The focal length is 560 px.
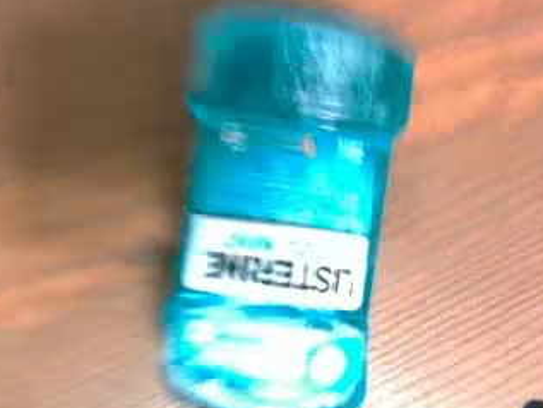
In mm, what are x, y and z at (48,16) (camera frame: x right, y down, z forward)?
(-89, -75, 220)

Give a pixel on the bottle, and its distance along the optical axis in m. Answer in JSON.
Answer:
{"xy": [286, 235], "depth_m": 0.189}

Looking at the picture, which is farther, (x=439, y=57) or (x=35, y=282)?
(x=439, y=57)

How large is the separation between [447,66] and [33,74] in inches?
6.63

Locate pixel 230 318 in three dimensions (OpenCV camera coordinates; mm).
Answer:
(-14, 39, 188)

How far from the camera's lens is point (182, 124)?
0.731 feet

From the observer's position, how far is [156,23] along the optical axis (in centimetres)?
22.5

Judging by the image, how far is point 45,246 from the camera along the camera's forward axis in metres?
0.212

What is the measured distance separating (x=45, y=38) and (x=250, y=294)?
13.1cm

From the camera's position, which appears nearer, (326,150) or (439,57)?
(326,150)

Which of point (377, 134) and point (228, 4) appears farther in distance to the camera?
point (228, 4)

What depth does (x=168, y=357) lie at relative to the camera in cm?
19.3

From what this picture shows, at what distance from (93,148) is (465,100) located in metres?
0.153

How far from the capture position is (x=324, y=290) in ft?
0.624

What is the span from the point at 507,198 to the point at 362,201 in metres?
0.078

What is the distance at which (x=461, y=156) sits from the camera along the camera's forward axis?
23.5cm

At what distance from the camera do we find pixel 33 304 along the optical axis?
0.209 m

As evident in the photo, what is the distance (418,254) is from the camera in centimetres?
22.9
